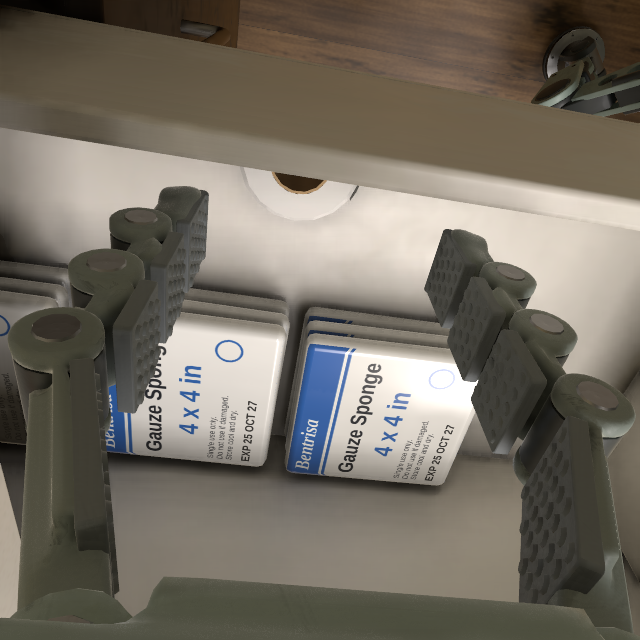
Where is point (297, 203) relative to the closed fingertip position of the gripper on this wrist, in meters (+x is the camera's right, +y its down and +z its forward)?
(-0.011, -0.035, 0.073)

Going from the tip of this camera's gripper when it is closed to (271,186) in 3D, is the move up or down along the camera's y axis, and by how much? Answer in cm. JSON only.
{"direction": "up", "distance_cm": 4.1}

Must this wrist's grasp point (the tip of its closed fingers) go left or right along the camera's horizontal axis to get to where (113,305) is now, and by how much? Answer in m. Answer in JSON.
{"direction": "left", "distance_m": 0.041}

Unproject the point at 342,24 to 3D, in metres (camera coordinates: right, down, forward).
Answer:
(0.035, -0.461, 0.799)

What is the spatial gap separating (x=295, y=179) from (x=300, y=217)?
0.02m

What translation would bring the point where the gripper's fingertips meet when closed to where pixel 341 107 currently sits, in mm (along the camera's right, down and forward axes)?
(5, -47, 3)

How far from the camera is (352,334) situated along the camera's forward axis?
265 mm

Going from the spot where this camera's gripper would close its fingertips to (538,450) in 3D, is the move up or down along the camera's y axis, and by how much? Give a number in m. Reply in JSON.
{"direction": "down", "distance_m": 0.042}

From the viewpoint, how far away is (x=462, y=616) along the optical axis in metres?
0.05

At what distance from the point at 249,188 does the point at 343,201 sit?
0.04 m

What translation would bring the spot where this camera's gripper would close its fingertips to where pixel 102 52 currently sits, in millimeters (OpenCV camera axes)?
(-69, -68, 11)

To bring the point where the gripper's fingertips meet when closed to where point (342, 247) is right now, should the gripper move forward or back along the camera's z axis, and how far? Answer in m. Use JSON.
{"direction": "forward", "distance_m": 0.113}

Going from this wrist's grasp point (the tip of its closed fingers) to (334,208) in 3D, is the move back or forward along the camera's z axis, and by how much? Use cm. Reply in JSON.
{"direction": "forward", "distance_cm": 7.5}

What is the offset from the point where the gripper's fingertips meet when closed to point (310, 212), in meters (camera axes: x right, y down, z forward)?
(-0.005, -0.031, 0.076)

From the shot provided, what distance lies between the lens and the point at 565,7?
31.13 inches

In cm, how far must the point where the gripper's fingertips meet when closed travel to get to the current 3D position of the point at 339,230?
11.2

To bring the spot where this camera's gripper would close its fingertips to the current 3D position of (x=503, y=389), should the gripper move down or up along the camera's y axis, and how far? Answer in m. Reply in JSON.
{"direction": "down", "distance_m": 0.031}

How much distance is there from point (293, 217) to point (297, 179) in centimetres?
1.9

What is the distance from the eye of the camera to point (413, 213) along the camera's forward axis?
0.828 ft

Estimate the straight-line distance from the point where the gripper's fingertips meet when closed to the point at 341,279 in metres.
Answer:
0.12
